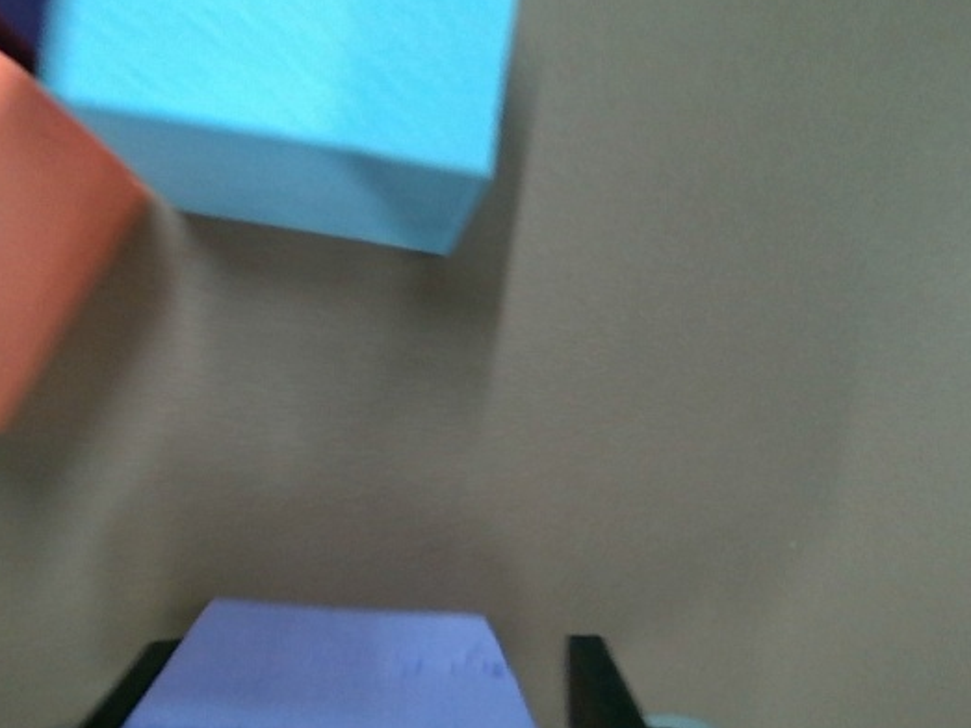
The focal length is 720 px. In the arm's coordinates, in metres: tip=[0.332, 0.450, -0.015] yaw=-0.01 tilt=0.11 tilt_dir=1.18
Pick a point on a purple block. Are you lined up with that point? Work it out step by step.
Purple block: at (331, 699)
Going straight down, the gripper lands at: (378, 656)
Error right in the picture: about -0.006 m
Error up in the picture: about 0.014 m (as if seen from straight overhead; perspective puts the point's pixel below the landing spot)
Picture right, in the arm's axes = (cos(yaw), sin(yaw)) = (cos(-0.01), sin(-0.01)) = (1.000, -0.010)
Picture up, in the arm's axes = (-sin(yaw), cos(yaw)) = (0.010, 1.000)
Move = error right * picture right + error up * picture up = -0.006 * (1.000, -0.010) + 0.014 * (0.010, 1.000) = (-0.006, 0.014) m
New position = tip + move = (0.332, 0.450) + (-0.006, 0.014) = (0.326, 0.464) m
Distance to move = sqrt((-0.006)^2 + 0.014^2) = 0.015 m
Lined up (within 0.02 m)? 0.015 < 0.02, so yes
